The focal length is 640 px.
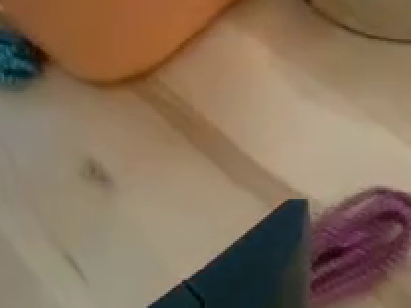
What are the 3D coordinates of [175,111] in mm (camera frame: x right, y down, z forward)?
(-12, -19, 290)

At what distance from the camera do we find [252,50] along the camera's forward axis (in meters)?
0.296

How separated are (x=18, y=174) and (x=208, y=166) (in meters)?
0.082

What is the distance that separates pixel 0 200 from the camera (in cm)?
29.0

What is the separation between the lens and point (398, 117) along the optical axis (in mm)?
252

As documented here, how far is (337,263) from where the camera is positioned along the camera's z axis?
0.214 meters

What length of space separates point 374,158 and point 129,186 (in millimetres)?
99

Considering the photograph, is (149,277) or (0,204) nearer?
(149,277)

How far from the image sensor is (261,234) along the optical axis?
0.091m

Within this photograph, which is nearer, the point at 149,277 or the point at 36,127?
the point at 149,277

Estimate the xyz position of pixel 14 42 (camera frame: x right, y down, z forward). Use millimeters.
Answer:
(-84, -52, 322)

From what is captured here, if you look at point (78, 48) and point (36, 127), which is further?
point (36, 127)

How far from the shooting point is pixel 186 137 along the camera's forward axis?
0.280 meters

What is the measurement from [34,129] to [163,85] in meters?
0.058

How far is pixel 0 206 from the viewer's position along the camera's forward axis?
0.944 feet

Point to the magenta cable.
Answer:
(364, 243)

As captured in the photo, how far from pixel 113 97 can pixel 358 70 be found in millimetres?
110

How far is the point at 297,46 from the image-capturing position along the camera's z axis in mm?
290
